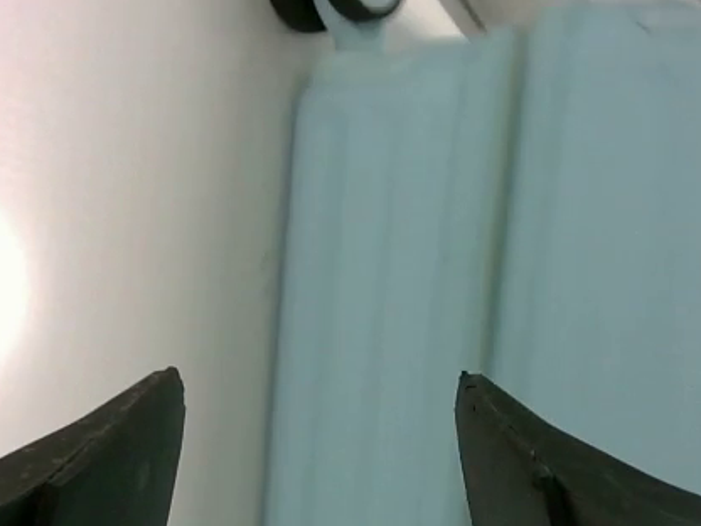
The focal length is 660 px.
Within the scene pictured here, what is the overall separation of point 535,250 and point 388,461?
0.12 meters

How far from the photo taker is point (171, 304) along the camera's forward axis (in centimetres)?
29.0

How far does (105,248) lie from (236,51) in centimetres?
11.6

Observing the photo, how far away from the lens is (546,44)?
268mm

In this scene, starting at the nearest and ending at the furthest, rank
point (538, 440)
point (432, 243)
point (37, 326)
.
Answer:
point (538, 440) < point (37, 326) < point (432, 243)

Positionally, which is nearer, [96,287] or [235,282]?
[96,287]

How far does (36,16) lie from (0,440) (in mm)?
147

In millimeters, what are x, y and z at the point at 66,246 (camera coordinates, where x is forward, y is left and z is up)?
(245, 105, 6)

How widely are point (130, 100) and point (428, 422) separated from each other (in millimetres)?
185

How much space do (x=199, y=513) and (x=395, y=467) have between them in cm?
9.8

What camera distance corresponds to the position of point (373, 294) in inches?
12.39

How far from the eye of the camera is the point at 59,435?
101mm

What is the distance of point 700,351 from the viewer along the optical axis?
0.23m

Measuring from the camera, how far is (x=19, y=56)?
22.5 centimetres

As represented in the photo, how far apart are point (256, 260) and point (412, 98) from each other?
0.11 m

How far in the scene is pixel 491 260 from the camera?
11.06 inches

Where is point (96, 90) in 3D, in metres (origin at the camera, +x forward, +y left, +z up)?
(0.251, 0.095, 0.065)

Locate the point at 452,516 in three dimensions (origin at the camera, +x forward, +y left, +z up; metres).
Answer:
(0.286, -0.045, -0.113)

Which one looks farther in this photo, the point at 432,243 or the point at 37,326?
the point at 432,243

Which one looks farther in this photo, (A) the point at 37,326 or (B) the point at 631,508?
(A) the point at 37,326

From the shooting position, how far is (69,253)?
9.70 inches

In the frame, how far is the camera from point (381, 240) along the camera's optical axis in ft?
1.03

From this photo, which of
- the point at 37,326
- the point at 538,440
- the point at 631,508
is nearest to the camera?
the point at 631,508
